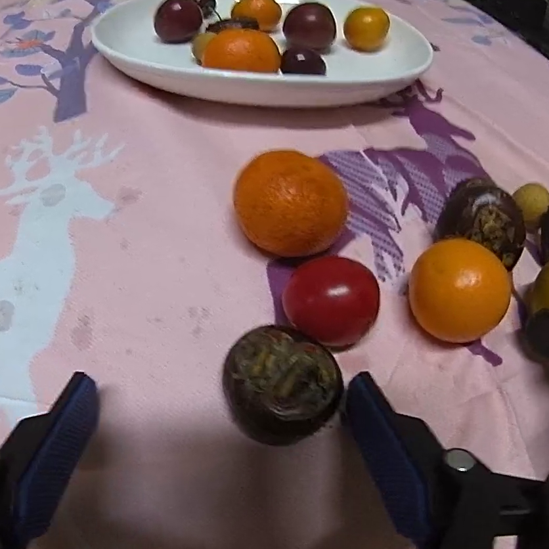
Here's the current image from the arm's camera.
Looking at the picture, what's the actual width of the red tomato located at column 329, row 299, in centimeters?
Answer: 3.1 cm
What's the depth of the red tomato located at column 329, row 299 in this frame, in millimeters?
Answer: 120 mm
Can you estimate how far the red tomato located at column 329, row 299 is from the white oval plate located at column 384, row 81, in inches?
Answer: 5.6 in
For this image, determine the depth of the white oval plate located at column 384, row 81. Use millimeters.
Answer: 188 mm
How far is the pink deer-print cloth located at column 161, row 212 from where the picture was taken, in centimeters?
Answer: 17.3 cm
